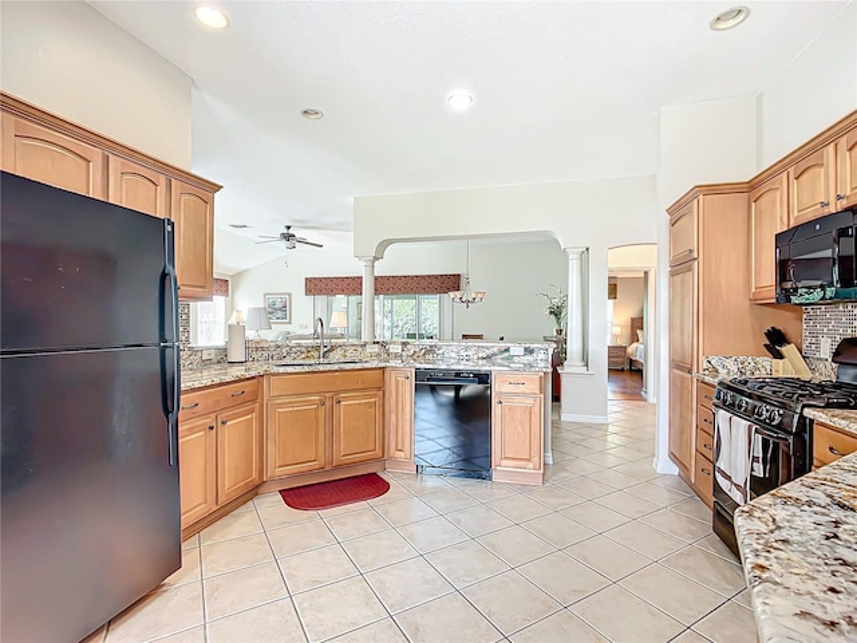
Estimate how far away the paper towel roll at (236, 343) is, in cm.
339.3
